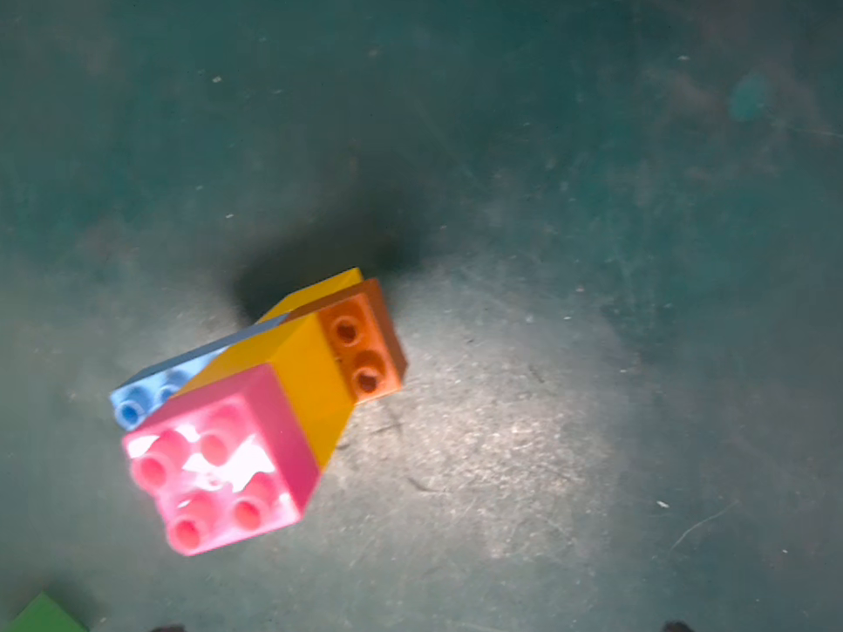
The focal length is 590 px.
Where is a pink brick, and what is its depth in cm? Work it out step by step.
Pixel: (225, 468)
Endpoints: (147, 491), (304, 434)
Size in the image = sqrt((304 - 147)^2 + (491 - 434)^2) = 167 px
True size ≈ 3.8 cm
Distance = focal length * true size / size in the image = 590 * 3.8 / 167 = 13.4 cm
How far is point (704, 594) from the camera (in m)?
0.26
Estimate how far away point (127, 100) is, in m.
0.23
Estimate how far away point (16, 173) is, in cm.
24.4
